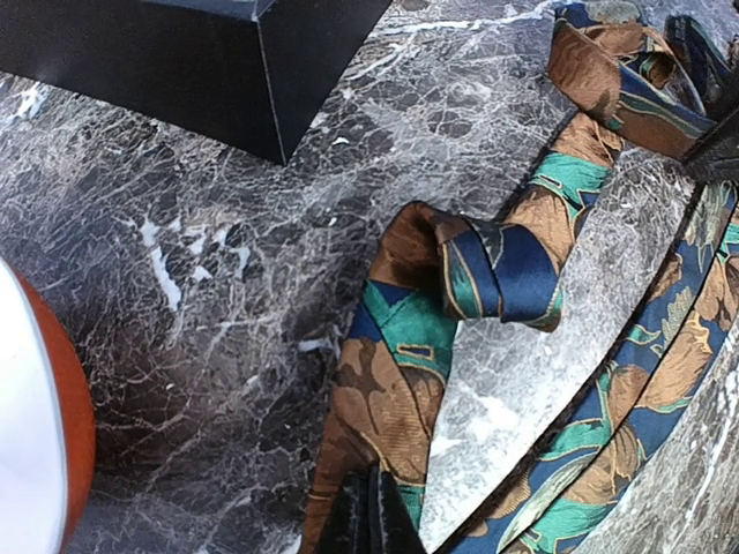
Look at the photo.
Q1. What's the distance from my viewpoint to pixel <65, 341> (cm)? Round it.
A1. 10

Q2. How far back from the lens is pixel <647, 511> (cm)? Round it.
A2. 13

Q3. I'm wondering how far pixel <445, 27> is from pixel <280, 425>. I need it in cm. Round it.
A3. 20

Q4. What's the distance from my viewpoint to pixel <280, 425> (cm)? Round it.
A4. 13

